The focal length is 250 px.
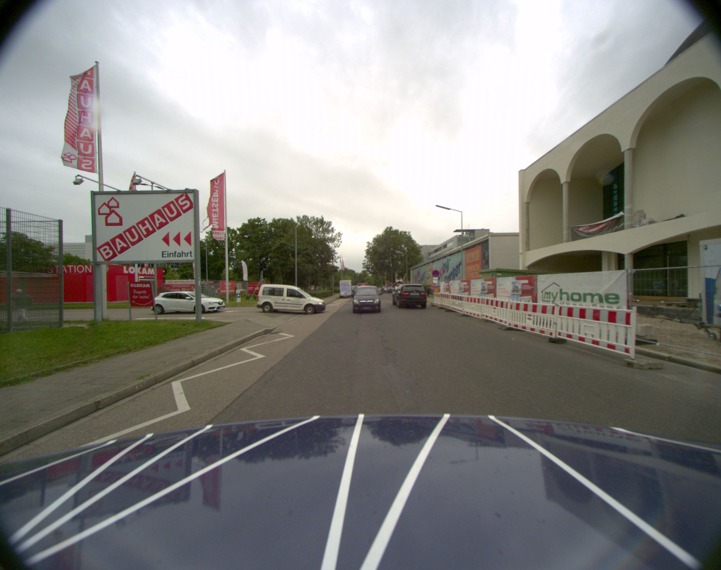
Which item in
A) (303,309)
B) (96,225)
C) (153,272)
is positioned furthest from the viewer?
(153,272)

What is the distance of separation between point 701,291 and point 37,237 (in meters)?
20.0

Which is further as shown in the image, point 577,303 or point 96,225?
point 96,225

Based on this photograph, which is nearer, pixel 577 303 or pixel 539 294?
pixel 577 303

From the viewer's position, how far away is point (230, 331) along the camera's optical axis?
10.0 m

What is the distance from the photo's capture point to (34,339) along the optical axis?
755cm

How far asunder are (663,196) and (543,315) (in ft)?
45.2

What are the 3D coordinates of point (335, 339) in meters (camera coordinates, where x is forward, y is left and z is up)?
(8.19, 0.86, -1.68)

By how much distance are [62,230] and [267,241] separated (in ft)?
206

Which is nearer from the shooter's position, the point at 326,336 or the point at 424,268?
the point at 326,336

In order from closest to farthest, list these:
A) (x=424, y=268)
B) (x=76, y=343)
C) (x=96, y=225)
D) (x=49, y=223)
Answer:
1. (x=76, y=343)
2. (x=49, y=223)
3. (x=96, y=225)
4. (x=424, y=268)

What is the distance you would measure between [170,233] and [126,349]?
17.8ft

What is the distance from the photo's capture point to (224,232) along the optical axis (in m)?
22.2

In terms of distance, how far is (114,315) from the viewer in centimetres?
1685

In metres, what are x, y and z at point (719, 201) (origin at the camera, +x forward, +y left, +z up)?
(11.36, -16.06, 3.86)

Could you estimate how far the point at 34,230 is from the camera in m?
9.17

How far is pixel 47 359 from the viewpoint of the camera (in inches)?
227

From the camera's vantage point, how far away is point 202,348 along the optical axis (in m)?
7.46

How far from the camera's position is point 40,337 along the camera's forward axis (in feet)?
25.6

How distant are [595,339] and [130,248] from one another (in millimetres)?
15573

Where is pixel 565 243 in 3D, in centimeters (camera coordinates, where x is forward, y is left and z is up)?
(1802, -1450, 313)

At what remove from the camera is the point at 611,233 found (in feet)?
49.1

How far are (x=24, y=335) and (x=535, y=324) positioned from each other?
16675 mm
